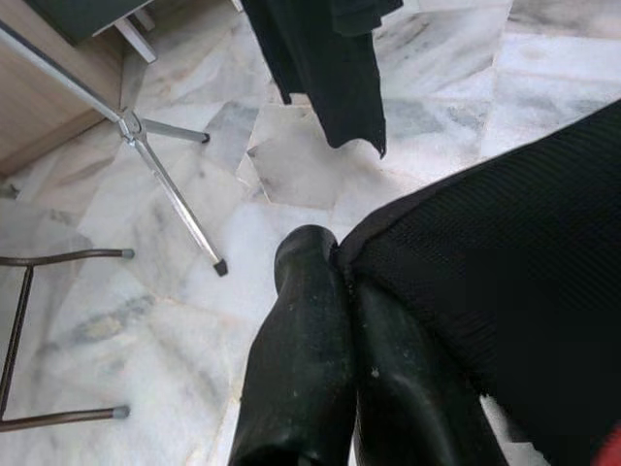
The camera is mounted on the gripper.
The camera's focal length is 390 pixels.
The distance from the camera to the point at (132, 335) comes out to 89.8 cm.
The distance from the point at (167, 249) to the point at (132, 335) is 21.6 cm.
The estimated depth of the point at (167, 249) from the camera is 97.0 cm.
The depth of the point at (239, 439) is 6.0 cm.
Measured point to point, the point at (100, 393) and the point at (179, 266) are 32.9 cm apart.
